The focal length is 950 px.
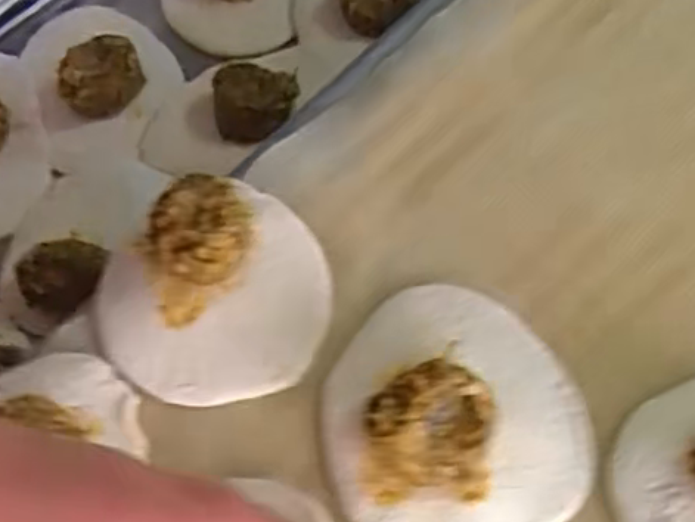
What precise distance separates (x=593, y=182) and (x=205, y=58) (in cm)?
24.1

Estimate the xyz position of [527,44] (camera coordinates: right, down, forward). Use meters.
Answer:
(0.080, -0.096, 0.424)

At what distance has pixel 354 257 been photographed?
382mm

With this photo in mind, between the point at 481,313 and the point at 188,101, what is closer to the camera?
the point at 481,313

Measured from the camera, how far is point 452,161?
0.400 metres

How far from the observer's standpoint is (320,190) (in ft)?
1.300

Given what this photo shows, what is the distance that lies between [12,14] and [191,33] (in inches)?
3.97

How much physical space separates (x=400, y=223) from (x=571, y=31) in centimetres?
12.3

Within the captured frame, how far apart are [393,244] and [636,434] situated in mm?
119

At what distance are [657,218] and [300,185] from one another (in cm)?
14.5

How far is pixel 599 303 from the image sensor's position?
363 millimetres

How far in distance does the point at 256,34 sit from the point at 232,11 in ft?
0.073

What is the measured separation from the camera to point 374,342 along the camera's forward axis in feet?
1.176

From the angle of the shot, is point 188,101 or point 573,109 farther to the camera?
point 188,101

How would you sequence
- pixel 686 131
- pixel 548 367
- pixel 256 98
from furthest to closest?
pixel 256 98
pixel 686 131
pixel 548 367

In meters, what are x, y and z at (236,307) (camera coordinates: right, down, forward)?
(-0.043, 0.018, 0.370)

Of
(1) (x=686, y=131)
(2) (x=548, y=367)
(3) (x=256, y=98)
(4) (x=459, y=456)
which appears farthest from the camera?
(3) (x=256, y=98)

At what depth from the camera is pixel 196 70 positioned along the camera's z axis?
0.526 m

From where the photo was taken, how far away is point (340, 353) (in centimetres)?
35.9

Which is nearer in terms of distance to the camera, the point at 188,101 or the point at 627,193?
the point at 627,193

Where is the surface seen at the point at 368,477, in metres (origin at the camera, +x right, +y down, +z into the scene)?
(0.007, 0.075, 0.331)

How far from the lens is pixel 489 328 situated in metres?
0.359

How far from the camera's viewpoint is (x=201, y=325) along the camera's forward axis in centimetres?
36.6
